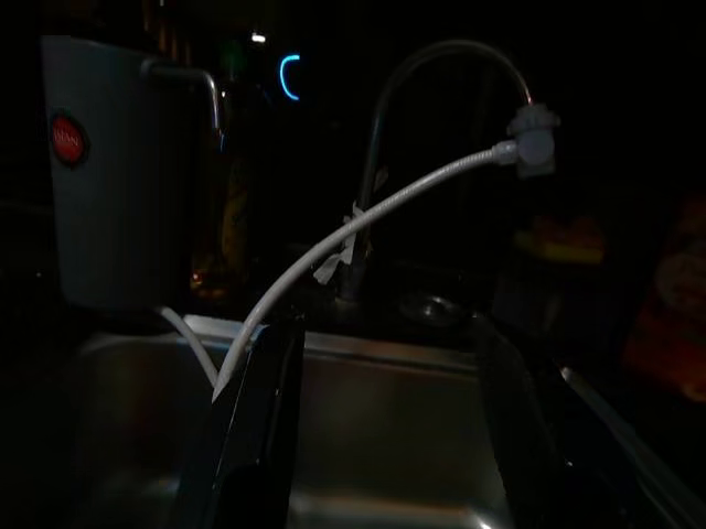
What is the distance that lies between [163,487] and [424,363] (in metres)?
0.292

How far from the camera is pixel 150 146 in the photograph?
1.245 ft

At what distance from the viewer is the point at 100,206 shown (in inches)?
14.97

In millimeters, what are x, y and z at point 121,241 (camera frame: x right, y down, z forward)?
(-203, -12, 396)

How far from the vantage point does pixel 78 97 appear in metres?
0.355

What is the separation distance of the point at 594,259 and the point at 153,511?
51.6cm

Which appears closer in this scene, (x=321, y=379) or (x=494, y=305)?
(x=321, y=379)

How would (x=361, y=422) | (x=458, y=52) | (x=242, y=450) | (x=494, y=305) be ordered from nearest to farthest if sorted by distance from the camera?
(x=242, y=450) → (x=458, y=52) → (x=361, y=422) → (x=494, y=305)

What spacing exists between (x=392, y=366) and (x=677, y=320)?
0.918ft

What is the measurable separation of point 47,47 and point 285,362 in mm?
404

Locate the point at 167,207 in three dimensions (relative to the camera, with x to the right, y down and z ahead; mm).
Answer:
(-169, -44, 412)

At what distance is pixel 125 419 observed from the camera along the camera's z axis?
1.384 feet

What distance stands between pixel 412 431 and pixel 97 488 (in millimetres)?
310

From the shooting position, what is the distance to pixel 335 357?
0.455 metres

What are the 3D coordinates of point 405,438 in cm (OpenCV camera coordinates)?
(5.8, 19.4, 46.8)

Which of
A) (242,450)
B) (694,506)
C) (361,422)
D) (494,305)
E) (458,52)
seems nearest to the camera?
(242,450)

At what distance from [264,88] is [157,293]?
25.1cm

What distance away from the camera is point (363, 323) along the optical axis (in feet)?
1.569

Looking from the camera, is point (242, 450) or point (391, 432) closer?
point (242, 450)

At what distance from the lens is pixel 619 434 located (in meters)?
0.399

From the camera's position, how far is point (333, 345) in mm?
465

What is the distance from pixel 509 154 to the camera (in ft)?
1.181

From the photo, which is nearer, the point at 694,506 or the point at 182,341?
the point at 694,506
